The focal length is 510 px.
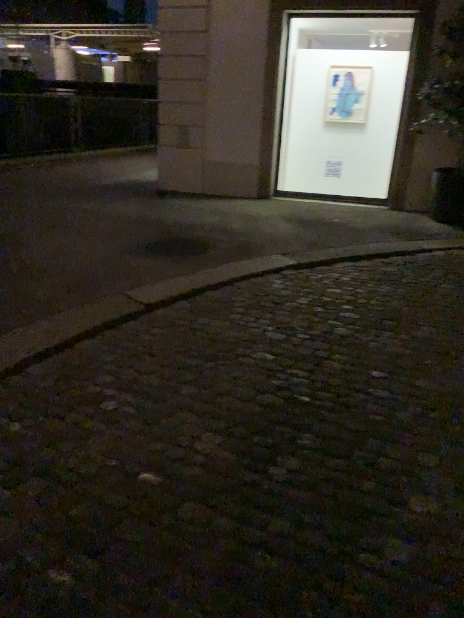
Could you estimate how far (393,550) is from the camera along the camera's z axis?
5.27 ft

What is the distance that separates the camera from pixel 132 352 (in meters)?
2.90

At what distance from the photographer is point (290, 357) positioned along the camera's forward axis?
112 inches

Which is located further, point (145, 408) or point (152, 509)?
point (145, 408)

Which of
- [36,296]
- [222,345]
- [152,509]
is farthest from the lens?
[36,296]

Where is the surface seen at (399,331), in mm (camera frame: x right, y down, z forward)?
(1028, 175, 3146)

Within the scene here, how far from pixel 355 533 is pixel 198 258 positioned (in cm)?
307

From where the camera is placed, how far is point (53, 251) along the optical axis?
4.32 metres

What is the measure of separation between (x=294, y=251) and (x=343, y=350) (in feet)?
6.57

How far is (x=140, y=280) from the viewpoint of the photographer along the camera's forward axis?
12.8 ft

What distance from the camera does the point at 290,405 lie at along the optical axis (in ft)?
7.86

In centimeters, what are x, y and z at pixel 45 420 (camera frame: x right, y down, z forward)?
(-82, 52, 228)

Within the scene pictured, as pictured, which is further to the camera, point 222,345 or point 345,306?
point 345,306

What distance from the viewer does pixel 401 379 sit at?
8.57 ft

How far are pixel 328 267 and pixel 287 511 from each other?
283cm

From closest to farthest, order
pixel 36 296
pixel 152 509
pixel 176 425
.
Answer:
1. pixel 152 509
2. pixel 176 425
3. pixel 36 296

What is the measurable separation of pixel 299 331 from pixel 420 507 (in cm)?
150

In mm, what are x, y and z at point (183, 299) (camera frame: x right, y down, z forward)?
(-337, -20, 3646)

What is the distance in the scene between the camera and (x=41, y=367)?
107 inches

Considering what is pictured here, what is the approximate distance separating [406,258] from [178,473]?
336 cm

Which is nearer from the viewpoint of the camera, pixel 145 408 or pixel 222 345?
pixel 145 408

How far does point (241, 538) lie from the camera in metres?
1.65

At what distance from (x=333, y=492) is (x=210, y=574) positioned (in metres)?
0.55
